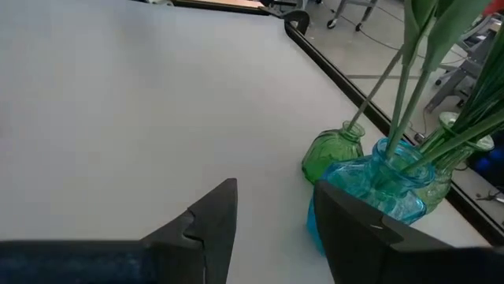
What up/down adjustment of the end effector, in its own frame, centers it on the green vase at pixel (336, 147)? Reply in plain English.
The gripper should go 0.051 metres down.
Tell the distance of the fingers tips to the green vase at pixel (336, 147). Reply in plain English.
It's 0.202 metres.
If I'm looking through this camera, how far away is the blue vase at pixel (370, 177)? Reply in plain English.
0.196 metres.
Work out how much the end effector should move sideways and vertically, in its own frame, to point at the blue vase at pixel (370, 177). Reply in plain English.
It's 0.081 metres to the right and 0.038 metres down in the gripper's frame.
